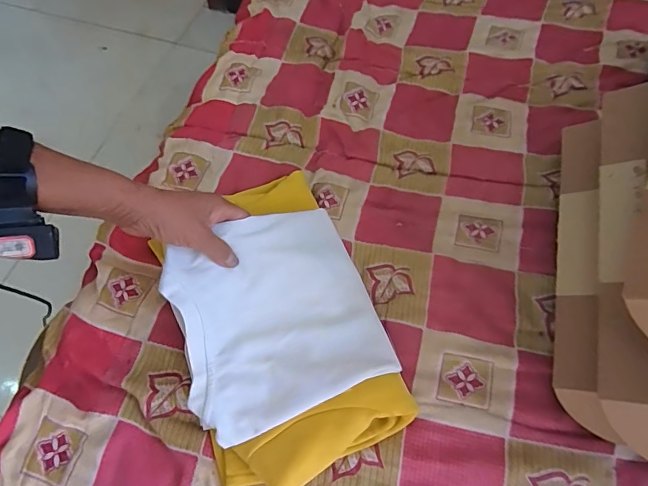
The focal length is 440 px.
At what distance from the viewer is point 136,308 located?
1.719 feet

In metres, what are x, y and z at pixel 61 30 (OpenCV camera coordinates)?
(-0.973, -0.788, 1.636)

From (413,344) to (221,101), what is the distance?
0.45 metres

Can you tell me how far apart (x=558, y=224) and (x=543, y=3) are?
0.46 metres

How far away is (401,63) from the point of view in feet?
2.30

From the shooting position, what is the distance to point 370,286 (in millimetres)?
543

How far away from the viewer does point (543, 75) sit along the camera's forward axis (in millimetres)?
687

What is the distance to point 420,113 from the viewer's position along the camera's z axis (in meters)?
0.66

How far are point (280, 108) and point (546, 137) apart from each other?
38.5cm

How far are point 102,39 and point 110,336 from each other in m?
1.46

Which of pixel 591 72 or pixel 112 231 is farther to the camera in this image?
pixel 591 72

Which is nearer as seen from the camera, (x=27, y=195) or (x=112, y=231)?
(x=27, y=195)

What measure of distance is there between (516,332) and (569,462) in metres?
0.14

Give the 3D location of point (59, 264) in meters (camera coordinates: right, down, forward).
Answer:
(-0.749, 0.062, 1.252)

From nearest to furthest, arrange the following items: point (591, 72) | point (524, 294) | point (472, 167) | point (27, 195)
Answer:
point (27, 195)
point (524, 294)
point (472, 167)
point (591, 72)

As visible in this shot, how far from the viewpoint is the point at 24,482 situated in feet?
1.46

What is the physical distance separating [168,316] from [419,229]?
13.01 inches

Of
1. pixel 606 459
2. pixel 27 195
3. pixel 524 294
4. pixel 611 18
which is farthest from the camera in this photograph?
pixel 611 18

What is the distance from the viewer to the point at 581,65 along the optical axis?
2.282ft

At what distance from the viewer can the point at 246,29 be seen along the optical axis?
0.75 meters

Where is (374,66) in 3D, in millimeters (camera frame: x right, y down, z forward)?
(81, -281, 702)

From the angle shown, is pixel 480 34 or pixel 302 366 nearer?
pixel 302 366

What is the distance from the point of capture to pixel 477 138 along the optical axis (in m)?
0.64
